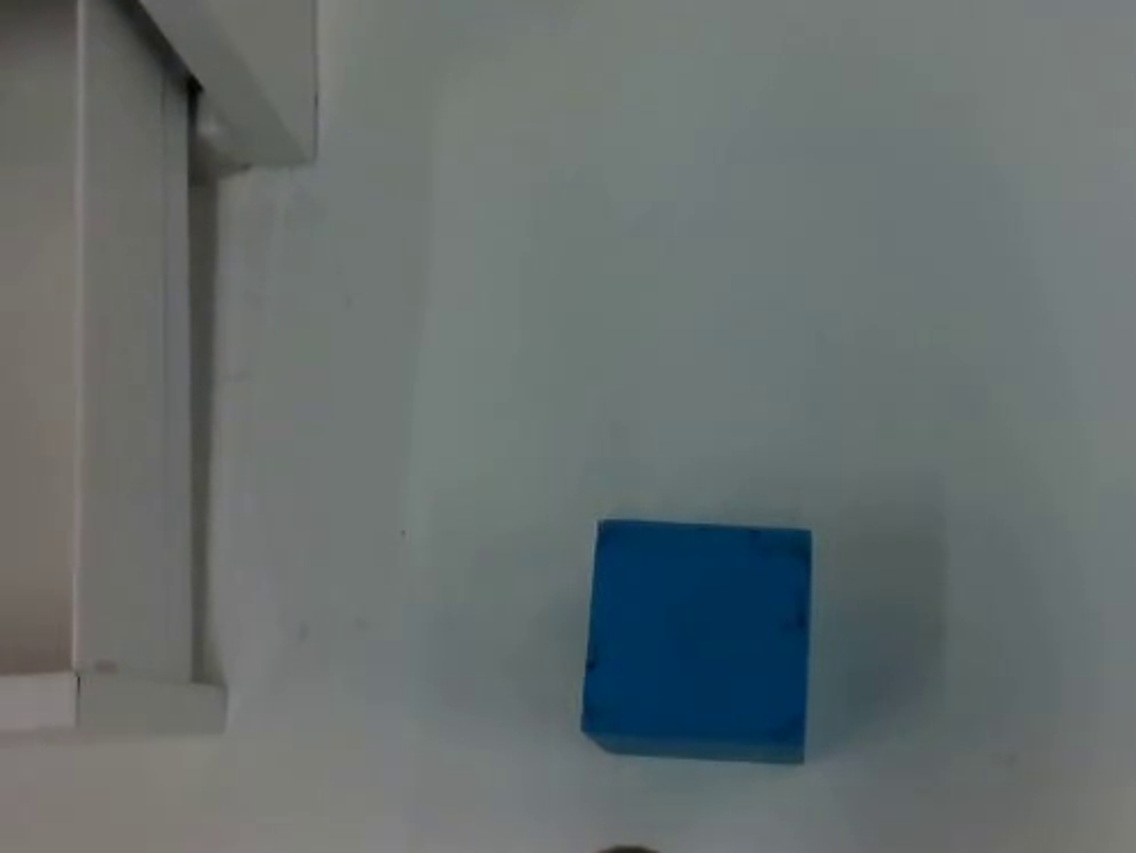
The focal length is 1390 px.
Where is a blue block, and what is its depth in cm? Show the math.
Pixel: (698, 641)
Opposite edges: (587, 634), (811, 647)
Size in pixels = sqrt((811 - 587)**2 + (647 - 634)**2) = 224 px
Actual size ~ 5.1 cm
Distance = focal length * actual size / size in pixels = 1390 * 5.1 / 224 = 31.6 cm
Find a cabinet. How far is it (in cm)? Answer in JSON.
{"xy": [138, 440], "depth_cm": 34.2}
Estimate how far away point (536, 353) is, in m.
0.39
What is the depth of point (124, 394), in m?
0.34
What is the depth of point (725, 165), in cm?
40.1
